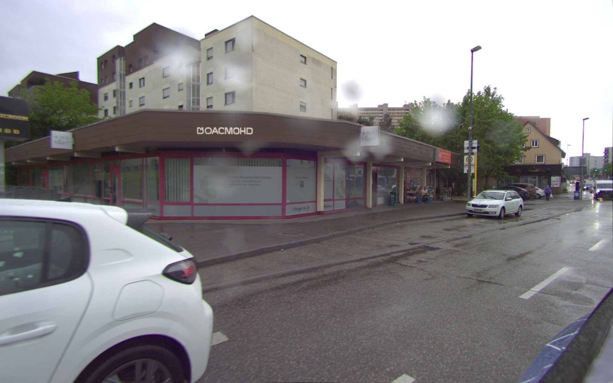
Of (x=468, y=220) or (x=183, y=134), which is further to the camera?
(x=468, y=220)

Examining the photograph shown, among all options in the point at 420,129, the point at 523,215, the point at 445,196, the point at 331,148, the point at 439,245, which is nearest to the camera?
the point at 439,245

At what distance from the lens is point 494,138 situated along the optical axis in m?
31.5

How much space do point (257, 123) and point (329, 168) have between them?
6865 millimetres

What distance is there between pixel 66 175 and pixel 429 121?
32571mm

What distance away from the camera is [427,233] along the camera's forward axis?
1062 cm

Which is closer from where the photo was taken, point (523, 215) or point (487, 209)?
point (487, 209)

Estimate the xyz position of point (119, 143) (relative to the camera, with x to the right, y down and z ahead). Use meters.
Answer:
(-7.22, -1.70, 12.54)

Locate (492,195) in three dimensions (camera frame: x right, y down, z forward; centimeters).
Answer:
(1105, 43, 1845)

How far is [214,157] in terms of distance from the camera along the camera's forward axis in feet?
47.9

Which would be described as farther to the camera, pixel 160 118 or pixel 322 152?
pixel 322 152

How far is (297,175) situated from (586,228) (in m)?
11.9

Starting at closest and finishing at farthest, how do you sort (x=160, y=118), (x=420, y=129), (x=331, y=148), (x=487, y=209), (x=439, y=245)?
1. (x=439, y=245)
2. (x=160, y=118)
3. (x=331, y=148)
4. (x=487, y=209)
5. (x=420, y=129)

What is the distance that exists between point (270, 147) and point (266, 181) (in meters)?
1.36

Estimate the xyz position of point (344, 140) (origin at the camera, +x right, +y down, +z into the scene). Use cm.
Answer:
(170, -184, 1281)

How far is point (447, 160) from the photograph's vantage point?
23931mm

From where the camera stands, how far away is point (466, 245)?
882 cm

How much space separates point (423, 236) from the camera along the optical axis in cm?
1024

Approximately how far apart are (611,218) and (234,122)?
68.0ft

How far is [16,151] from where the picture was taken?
970 inches

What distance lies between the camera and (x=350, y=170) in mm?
17777

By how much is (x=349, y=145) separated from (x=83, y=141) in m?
12.5

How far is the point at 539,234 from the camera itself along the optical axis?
36.1 ft
